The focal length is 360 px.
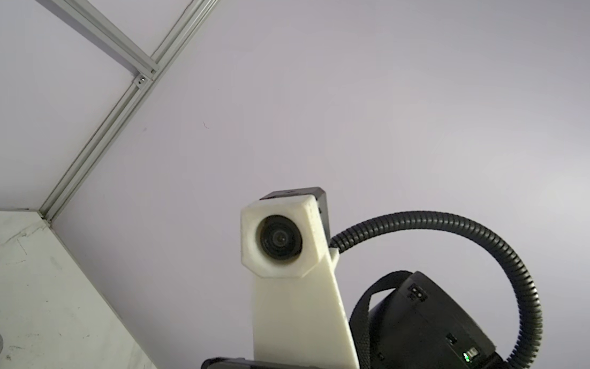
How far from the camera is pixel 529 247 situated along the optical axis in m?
0.69

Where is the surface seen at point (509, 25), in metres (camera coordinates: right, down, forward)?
(0.334, -0.236, 0.705)

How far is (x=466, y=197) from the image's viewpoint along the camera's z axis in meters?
0.70

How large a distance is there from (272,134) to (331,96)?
0.12 m

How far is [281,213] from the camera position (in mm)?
160

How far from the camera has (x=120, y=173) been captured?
2.440ft

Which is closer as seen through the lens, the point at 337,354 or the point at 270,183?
the point at 337,354

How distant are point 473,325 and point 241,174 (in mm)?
555

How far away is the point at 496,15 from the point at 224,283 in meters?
0.64

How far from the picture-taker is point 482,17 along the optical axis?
0.71 metres

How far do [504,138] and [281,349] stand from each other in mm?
644

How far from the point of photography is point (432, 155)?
705 mm

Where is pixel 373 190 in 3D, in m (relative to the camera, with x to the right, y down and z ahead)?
(0.133, 0.013, 0.708)

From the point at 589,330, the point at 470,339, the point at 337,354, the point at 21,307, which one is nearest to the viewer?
the point at 337,354

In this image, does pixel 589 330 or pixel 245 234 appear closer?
pixel 245 234

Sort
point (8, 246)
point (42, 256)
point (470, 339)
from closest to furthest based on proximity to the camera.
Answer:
point (470, 339), point (8, 246), point (42, 256)

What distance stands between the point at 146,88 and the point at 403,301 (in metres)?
0.68

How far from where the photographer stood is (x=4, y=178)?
0.58m

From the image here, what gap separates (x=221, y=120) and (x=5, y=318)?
1.644 ft

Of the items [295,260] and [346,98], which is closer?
[295,260]

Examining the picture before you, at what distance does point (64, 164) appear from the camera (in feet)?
2.31

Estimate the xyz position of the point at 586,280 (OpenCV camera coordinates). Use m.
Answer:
(0.441, 0.147, 0.676)

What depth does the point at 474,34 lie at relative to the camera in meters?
0.71
